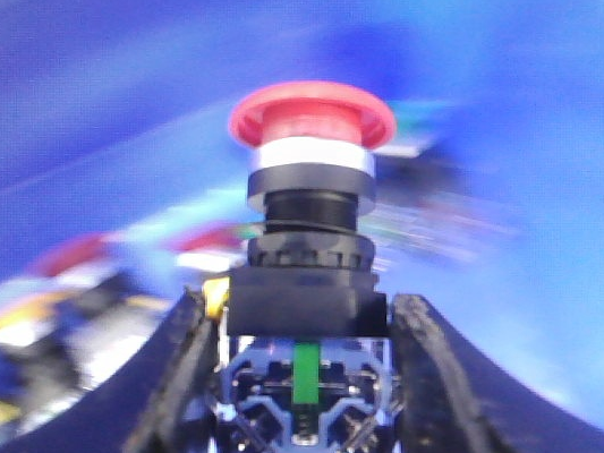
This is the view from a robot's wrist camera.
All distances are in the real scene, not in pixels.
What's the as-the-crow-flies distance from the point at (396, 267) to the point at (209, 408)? Roughly 20.5 centimeters.
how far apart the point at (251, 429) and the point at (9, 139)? Best guess: 21.0 centimeters.
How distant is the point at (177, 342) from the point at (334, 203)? Somewhere around 4.3 centimeters.
